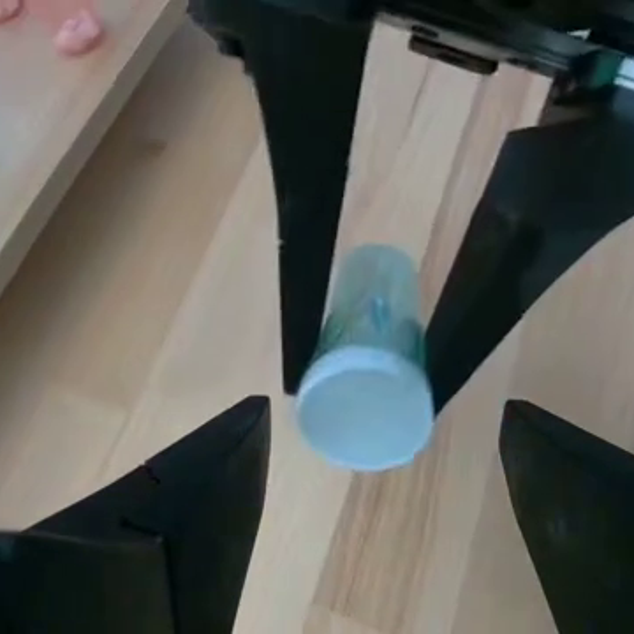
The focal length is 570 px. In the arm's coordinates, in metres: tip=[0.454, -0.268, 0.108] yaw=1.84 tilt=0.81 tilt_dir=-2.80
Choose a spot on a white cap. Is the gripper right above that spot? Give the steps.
White cap: at (361, 404)
Where the gripper would land: (387, 421)
Gap right in the image ≈ -0.004 m
Gap up in the image ≈ 0.003 m
Image right, in the arm's axes = (cos(yaw), sin(yaw)) = (cos(1.84), sin(1.84)) = (-0.266, 0.964)
Image up, in the arm's axes = (-sin(yaw), cos(yaw)) = (-0.964, -0.266)
Move = gap right · image right + gap up · image up = -0.004 · (-0.266, 0.964) + 0.003 · (-0.964, -0.266) = (-0.002, -0.005) m
Goal = tip + move = (0.454, -0.268) + (-0.002, -0.005) = (0.452, -0.273) m
Distance to move = √((-0.002)² + (-0.005)²) = 0.005 m
Lined up (within 0.02 m)? 0.005 < 0.02, so yes
